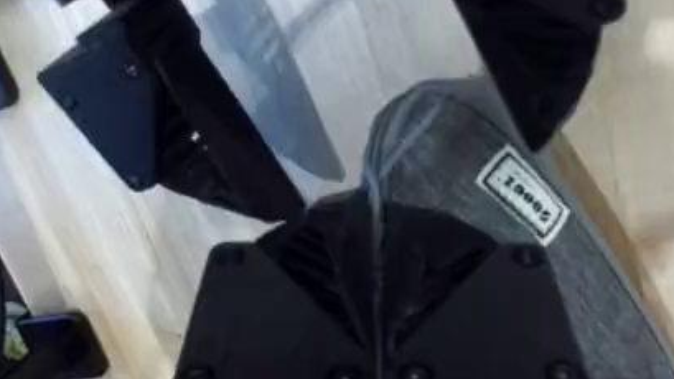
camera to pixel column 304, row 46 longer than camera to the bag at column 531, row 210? Yes.
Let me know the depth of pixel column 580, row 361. Somewhere near 13.0 cm.
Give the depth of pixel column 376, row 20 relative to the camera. Looks like 26.4 cm.
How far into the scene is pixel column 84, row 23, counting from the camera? That's 30.7 cm.
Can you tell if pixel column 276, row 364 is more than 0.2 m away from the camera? No.
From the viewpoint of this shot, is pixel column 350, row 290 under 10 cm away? No.
